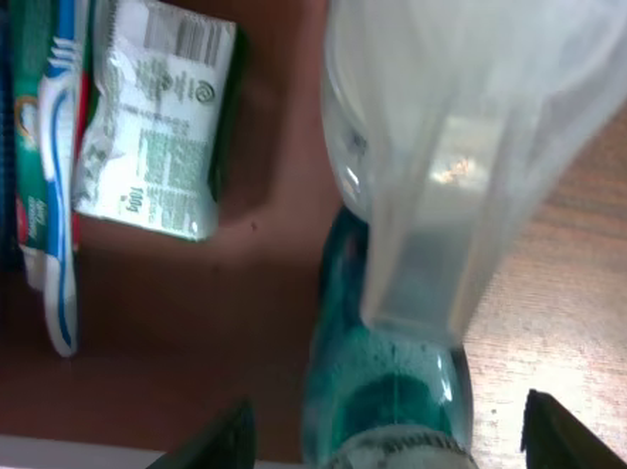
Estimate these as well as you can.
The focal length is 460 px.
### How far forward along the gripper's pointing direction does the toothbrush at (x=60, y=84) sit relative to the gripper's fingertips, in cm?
10.2 centimeters

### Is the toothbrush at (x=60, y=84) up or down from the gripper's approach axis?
up

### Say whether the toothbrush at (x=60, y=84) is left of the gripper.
yep

